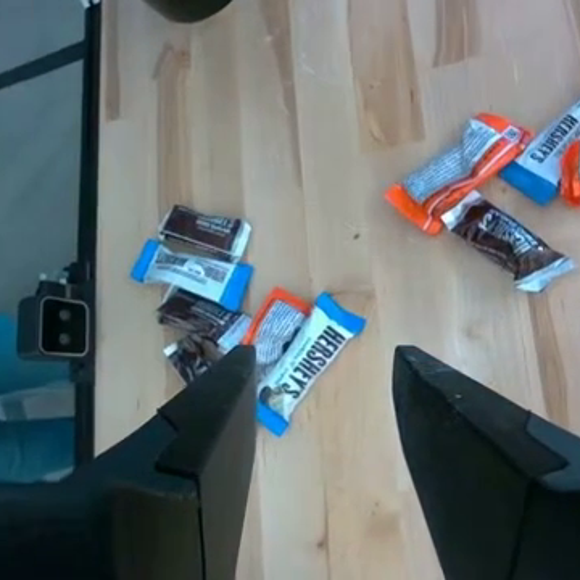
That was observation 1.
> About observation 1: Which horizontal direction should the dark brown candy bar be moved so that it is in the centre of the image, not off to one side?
Left
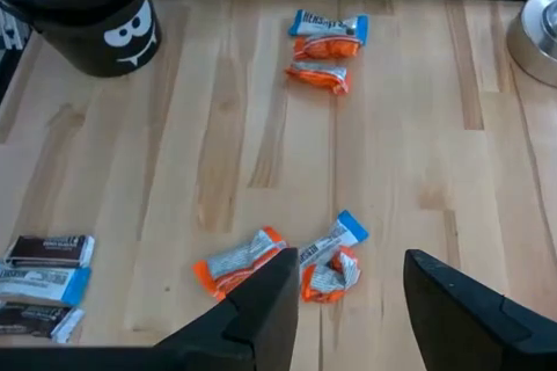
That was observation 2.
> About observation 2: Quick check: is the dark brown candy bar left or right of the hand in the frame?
Left
